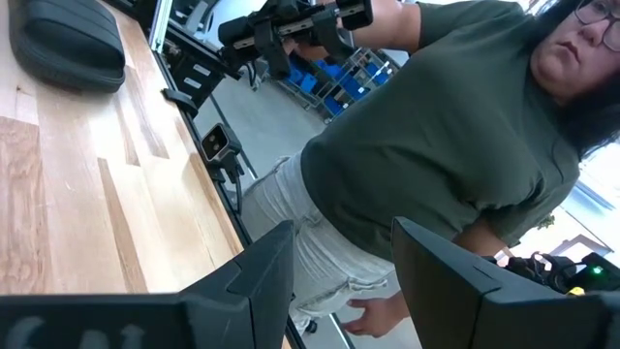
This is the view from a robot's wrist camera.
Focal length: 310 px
[request] Which horizontal side of the green shirt at column 444, row 153 does the robot's hand occupy in the photo?
[reply] left
[request] Which way, left or right, should the wooden board at column 114, row 223 be dragged across the image to reach the green shirt at column 444, row 153?
[reply] right
[request] Would moving the gripper ahead by 8cm carry its fingertips past the wooden board at column 114, row 223? Return a boolean.
[reply] false
[request] Moving the gripper 20cm ahead, are its fingertips left short of the green shirt at column 444, row 153? Return a boolean.
[reply] true
